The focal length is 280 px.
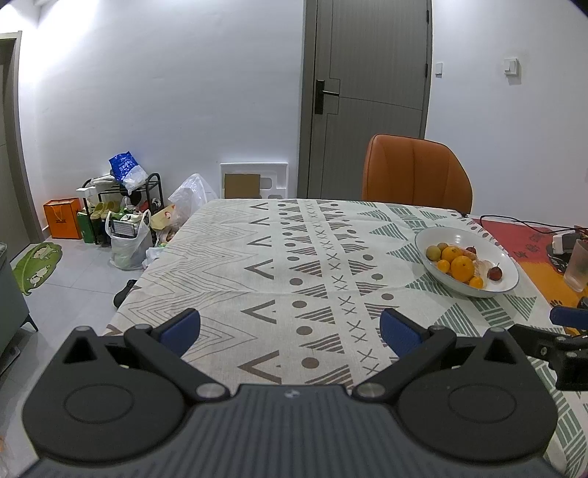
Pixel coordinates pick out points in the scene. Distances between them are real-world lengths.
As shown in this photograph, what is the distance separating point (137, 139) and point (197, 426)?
2.093 metres

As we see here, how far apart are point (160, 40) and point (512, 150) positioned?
216.3 centimetres

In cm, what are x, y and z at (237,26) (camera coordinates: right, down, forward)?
(-34.9, -140.8, 131.1)

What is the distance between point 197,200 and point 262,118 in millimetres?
673

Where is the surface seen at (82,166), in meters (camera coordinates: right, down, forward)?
(-1.703, -0.650, 1.680)

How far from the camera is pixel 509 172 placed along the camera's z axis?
0.924 meters

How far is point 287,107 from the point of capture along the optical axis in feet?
5.274

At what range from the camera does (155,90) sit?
4.871 ft

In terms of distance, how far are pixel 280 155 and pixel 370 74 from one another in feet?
2.747

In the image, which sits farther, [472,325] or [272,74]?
[272,74]

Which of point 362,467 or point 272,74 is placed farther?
point 272,74

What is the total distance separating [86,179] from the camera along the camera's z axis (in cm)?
173.5

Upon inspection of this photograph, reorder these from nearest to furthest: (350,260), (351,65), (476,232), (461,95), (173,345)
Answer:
1. (173,345)
2. (350,260)
3. (476,232)
4. (461,95)
5. (351,65)

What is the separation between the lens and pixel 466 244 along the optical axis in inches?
18.09

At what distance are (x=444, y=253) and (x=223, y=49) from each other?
175.4 centimetres

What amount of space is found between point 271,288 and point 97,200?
2.073 m

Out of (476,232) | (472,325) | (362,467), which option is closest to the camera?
(362,467)

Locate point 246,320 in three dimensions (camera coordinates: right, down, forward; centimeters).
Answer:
(-5.4, 8.9, 31.4)

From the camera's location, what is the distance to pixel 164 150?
5.586ft

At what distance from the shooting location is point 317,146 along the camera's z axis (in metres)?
1.740

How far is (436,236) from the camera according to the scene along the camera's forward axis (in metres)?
0.468

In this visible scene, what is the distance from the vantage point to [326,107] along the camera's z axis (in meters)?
1.611
